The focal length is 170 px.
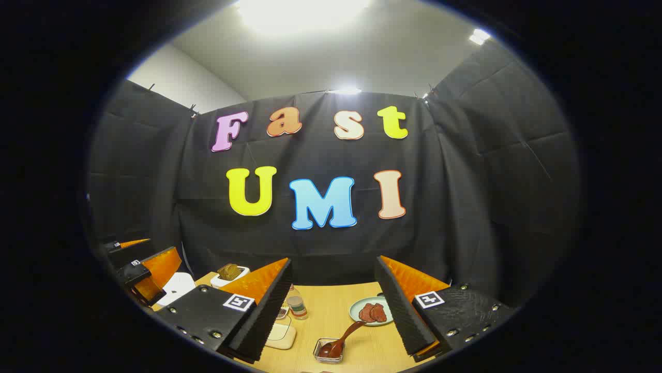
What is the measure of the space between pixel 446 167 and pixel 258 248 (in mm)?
1288

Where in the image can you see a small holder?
(327, 355)

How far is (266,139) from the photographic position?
0.976 metres

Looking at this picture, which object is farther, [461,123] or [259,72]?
[259,72]

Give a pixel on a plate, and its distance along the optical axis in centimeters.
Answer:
[356,312], 49.0 centimeters

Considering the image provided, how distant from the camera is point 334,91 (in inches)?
43.73

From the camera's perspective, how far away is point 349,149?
987mm

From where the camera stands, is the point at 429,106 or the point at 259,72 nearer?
the point at 429,106

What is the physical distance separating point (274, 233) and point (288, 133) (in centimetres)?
69.8

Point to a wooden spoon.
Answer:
(341, 338)

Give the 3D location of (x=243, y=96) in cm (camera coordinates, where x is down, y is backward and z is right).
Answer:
(-177.7, -212.7, -151.7)

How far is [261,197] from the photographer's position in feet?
2.974

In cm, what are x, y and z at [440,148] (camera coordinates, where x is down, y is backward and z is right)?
(-32.1, -96.0, 74.3)

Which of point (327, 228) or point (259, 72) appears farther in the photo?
point (259, 72)

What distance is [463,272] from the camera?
0.593 m

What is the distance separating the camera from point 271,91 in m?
2.143

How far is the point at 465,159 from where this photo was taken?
0.776 meters

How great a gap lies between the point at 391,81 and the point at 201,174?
8.964 feet

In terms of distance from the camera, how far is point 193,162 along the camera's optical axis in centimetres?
83.5

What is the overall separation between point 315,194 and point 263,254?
51.0 cm
